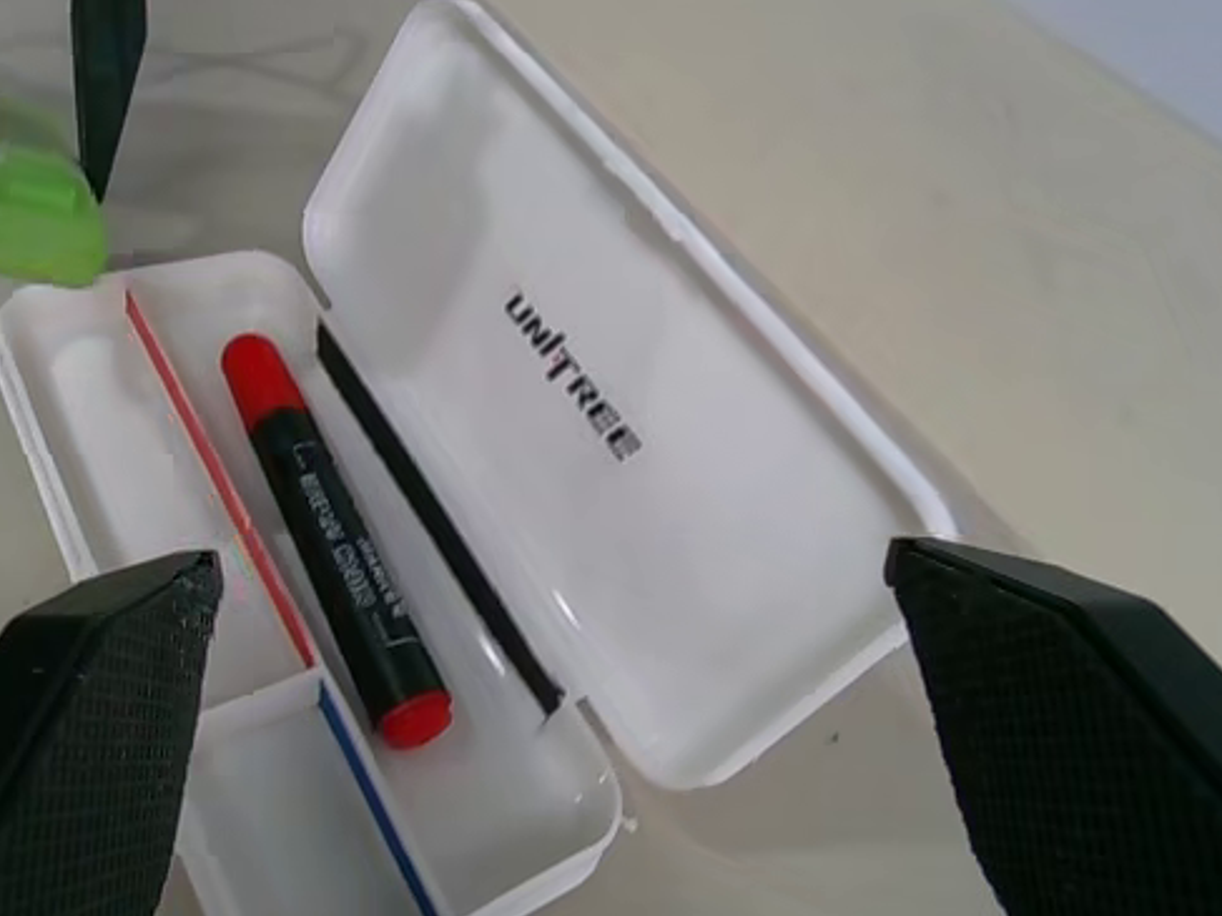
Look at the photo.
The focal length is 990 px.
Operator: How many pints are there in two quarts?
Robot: Four pints.
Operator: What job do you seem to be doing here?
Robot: Packing or unpacking a pencil case.
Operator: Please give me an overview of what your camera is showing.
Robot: An open white plastic case with the word UNITREE inside its lid lies on a pale surface, and a black marker with red ends rests in one of its compartments. Red, blue and black strips run along the edges of the compartments. Dark gripper fingers show at the lower left and right, and a bright green object and a dark pointed shape are at the upper left.
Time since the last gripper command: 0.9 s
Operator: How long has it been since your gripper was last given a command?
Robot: It has been 0.9 s since the last gripper command.
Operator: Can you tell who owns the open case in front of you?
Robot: No, I can't tell who owns it from the photo.
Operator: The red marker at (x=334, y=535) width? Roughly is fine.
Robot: 2 centimeters
